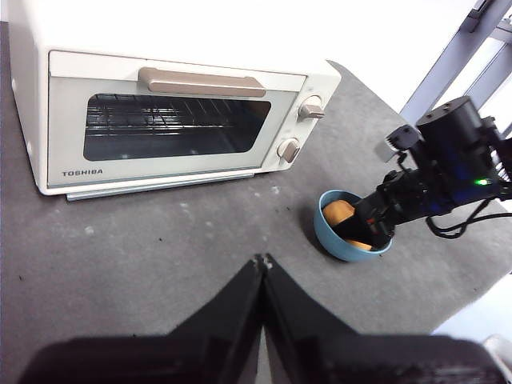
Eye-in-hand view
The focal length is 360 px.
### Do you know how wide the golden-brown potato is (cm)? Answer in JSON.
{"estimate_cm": 4.6}

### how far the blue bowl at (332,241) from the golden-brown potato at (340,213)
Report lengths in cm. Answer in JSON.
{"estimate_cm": 4.9}

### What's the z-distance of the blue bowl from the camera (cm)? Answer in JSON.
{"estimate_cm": 50.7}

